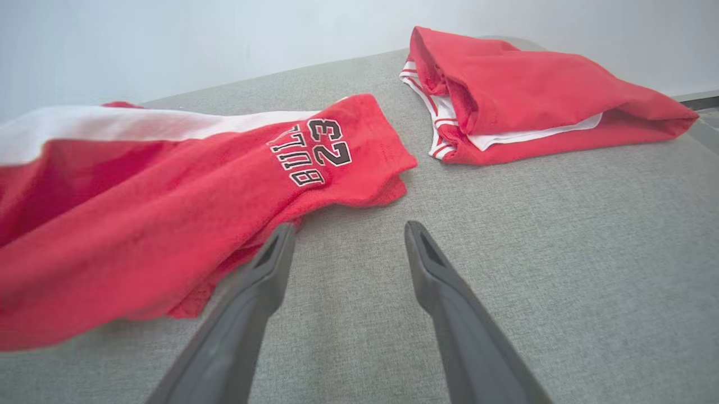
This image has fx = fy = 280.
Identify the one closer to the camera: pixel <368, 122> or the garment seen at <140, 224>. Out of pixel <368, 122> and the garment seen at <140, 224>, closest to the camera is the garment seen at <140, 224>.
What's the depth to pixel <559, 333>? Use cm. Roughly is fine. Pixel <559, 333> appears at a camera distance of 15 centimeters.
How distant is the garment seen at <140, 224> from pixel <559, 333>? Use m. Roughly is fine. The estimated distance from the garment seen at <140, 224> to pixel <559, 333> is 0.24 meters.
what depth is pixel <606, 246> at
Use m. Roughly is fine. Along the camera's viewing axis, pixel <606, 246> is 0.17 meters out.
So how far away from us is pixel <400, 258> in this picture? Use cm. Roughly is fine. Seen from the camera, pixel <400, 258> lies at a depth of 18 centimeters.
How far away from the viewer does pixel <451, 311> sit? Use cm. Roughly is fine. Relative to the camera, pixel <451, 311> sits at a depth of 7 centimeters.
